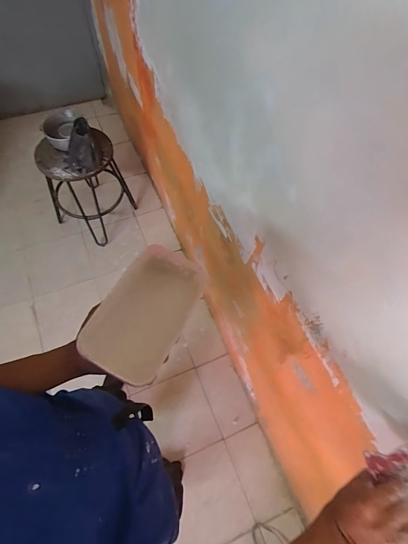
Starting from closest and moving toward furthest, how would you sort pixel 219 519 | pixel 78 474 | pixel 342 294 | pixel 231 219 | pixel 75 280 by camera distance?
pixel 78 474 → pixel 342 294 → pixel 231 219 → pixel 219 519 → pixel 75 280

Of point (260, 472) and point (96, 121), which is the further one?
point (96, 121)

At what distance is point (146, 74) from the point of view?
1107 millimetres

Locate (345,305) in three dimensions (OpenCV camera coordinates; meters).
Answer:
(0.217, 0.052, 0.480)

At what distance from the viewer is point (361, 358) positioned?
1.601 ft

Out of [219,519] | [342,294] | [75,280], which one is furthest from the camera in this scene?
[75,280]

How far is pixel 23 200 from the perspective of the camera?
1690mm

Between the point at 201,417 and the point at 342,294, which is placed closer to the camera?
the point at 342,294

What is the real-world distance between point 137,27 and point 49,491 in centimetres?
124.5

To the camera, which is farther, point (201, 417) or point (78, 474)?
point (201, 417)

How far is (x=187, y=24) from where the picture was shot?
0.899 metres

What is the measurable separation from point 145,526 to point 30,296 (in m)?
1.346

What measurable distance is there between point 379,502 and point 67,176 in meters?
1.342

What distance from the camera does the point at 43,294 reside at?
59.59 inches

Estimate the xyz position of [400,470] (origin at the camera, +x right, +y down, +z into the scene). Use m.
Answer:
(0.241, 0.244, 0.384)

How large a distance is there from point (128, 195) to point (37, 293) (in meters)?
0.649

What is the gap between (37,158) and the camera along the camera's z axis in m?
1.262

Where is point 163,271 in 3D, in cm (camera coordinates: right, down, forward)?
(-6.3, 0.0, 48.8)

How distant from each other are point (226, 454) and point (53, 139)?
142.1 centimetres

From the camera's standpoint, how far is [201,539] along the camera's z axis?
1.114 metres

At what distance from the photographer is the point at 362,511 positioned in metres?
0.360

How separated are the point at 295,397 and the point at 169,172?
1.060 metres

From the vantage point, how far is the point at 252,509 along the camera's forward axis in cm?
115.7
